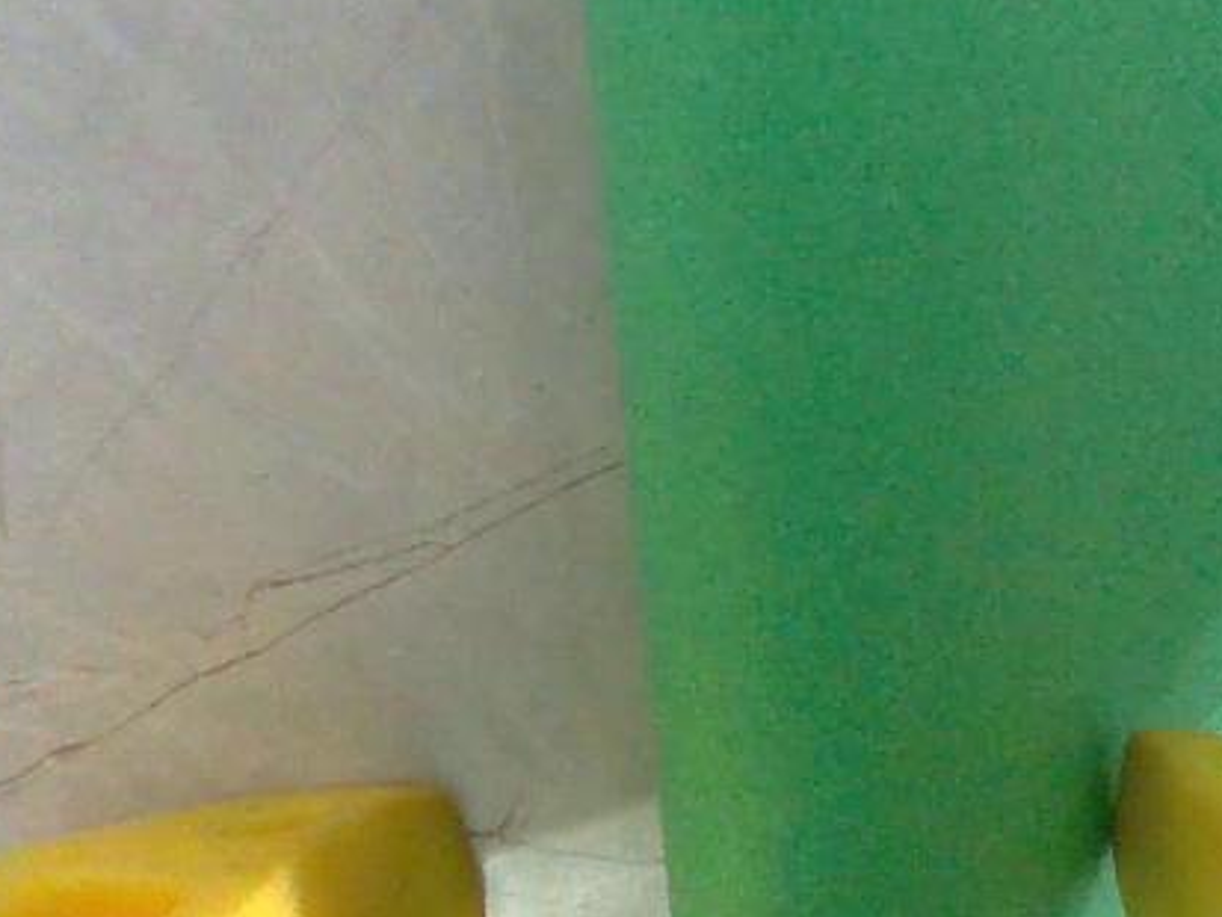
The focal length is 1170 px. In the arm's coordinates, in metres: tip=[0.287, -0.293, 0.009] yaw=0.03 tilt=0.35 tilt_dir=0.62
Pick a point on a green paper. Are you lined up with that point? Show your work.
Green paper: at (1093, 19)
Spot straight below the gripper: (759, 795)
Gap right in the picture ≈ 0.019 m
Gap up in the picture ≈ 0.059 m
Picture right, in the arm's axes = (cos(yaw), sin(yaw)) = (cos(0.03), sin(0.03)) = (1.000, 0.030)
Picture up, in the arm's axes = (-sin(yaw), cos(yaw)) = (-0.030, 1.000)
Move = gap right · picture right + gap up · picture up = 0.019 · (1.000, 0.030) + 0.059 · (-0.030, 1.000) = (0.017, 0.060) m
Goal = tip + move = (0.287, -0.293) + (0.017, 0.060) = (0.304, -0.233) m
Distance to move = √(0.017² + 0.060²) = 0.062 m
Lined up (within 0.02 m)? 0.062 ≥ 0.02, so no
